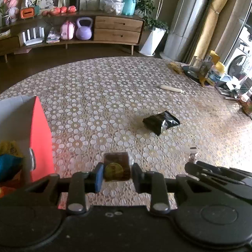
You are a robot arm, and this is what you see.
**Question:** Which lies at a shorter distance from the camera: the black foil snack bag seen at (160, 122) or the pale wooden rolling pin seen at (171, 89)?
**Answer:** The black foil snack bag

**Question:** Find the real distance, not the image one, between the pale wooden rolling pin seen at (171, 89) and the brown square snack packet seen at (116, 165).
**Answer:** Approx. 15 inches

